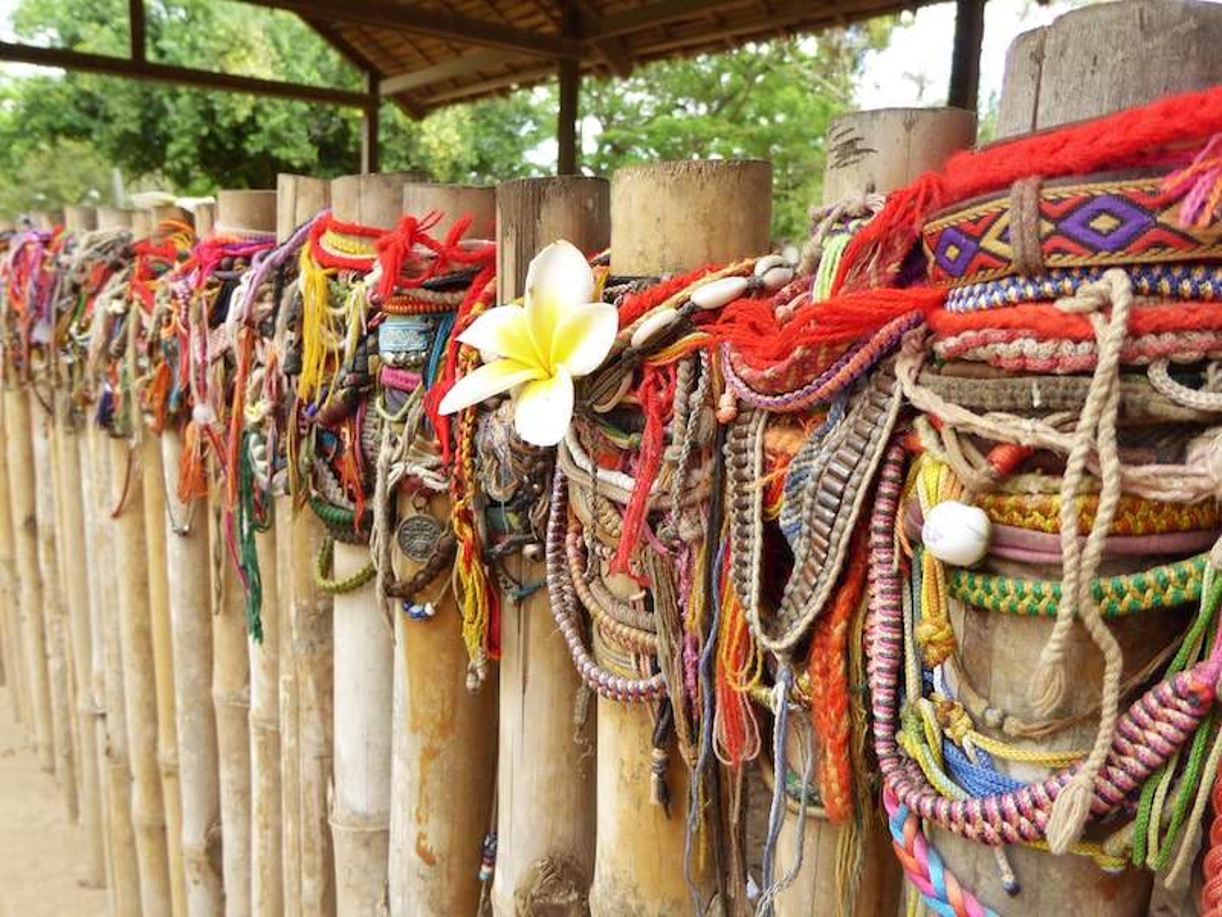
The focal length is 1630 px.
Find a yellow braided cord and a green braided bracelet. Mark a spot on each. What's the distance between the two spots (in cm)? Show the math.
Yellow braided cord: at (934, 569), depth ≈ 53.4 cm
Green braided bracelet: at (1103, 589), depth ≈ 49.6 cm
Gap in the image plane ≈ 4.4 cm
Depth gap = 53.4 − 49.6 = 3.8 cm
Total distance = √(gap in the image plane² + depth gap²) = √(4.4² + 3.8²) = 5.8 cm
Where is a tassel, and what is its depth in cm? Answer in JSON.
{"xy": [1071, 812], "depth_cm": 49.9}
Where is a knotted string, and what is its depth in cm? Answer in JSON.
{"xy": [1091, 550], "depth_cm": 48.5}
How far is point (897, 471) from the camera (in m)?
0.545
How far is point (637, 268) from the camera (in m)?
0.676
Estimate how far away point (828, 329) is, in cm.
54.9
